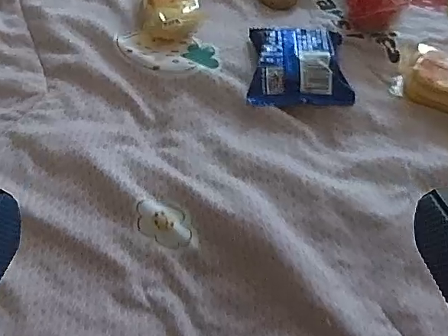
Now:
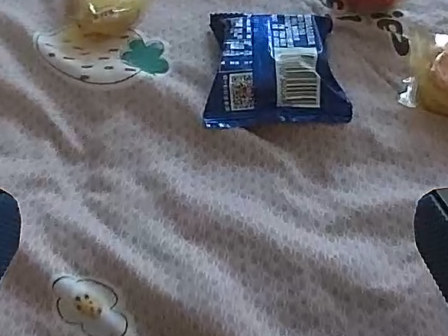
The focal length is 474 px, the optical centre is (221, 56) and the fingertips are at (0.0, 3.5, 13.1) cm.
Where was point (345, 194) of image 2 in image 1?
[349, 154]
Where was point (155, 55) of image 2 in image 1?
[208, 56]
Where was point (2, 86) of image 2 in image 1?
[90, 72]
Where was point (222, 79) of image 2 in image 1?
[260, 71]
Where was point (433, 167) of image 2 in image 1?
[415, 139]
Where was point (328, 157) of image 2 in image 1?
[337, 130]
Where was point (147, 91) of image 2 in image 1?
[204, 79]
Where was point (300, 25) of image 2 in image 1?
[318, 36]
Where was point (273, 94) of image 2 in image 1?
[297, 83]
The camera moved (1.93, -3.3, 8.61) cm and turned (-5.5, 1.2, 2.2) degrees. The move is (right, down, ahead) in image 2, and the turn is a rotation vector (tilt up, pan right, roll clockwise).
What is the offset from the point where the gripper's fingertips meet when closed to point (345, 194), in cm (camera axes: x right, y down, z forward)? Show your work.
In image 1: (349, 154)
Lens distortion: large, but it mostly cancels out here
Corrected for the turn = (349, 154) rotated by (5.5, -1.2, -2.2) degrees = (339, 102)
Parallax in y = 102 − 194 = -92 px
Pixels from centre = 102 − 56 = 46 px
Depth = (focal length × move down − pixels from centre × move ahead) / parallax = (474 × (-3.3) − 46 × 8.61) / (-92) = (-1564.2 − 396.06) / (-92) = -1960.26 / (-92) = 21.3 cm
Right of the camera ≈ 5.9 cm
Down from the camera ≈ 6.6 cm
Offset = (right, down, depth) − fingertips = (5.9, 6.6, 21.3) − (0.0, 3.5, 13.1) = (5.9, 3.1, 8.2) cm
Would the fingertips close on that exact spot? no
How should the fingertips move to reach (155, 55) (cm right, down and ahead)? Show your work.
In image 1: (208, 56)
Lens distortion: small
Corrected for the turn = (208, 56) rotated by (5.5, -1.2, -2.2) degrees = (197, 11)
Parallax in y = 11 − 55 = -44 px
Pixels from centre = 11 − 56 = -45 px
Depth = (focal length × move down − pixels from centre × move ahead) / parallax = (474 × (-3.3) − (-45) × 8.61) / (-44) = (-1564.2 − (-387.45)) / (-44) = -1176.75 / (-44) = 26.7 cm
Right of the camera = (x − centre x) × depth / focal length = (155 − 221) × 26.7 / 474 = -3.7 cm
Down from the camera = (y − centre y) × depth / focal length = (55 − 56) × 26.7 / 474 = -0.1 cm
Offset = (right, down, depth) − fingertips = (-3.7, -0.1, 26.7) − (0.0, 3.5, 13.1) = (-3.7, -3.6, 13.6) cm
Would the fingertips close on that exact spot? no
